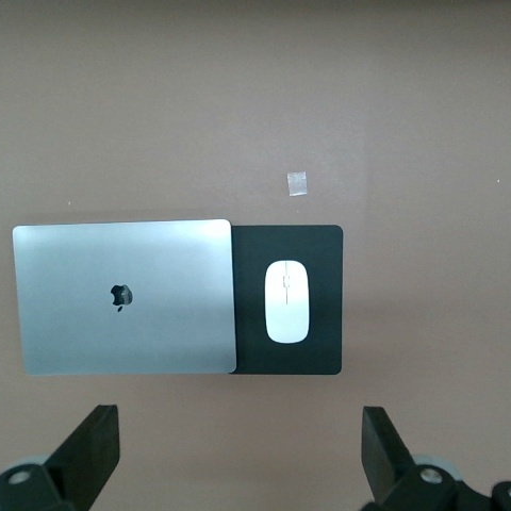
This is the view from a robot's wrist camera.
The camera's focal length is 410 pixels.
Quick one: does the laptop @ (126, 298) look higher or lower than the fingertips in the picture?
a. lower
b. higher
b
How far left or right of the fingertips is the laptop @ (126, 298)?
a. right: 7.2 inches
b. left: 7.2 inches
b
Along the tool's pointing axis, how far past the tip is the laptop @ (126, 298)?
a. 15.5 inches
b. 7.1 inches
a
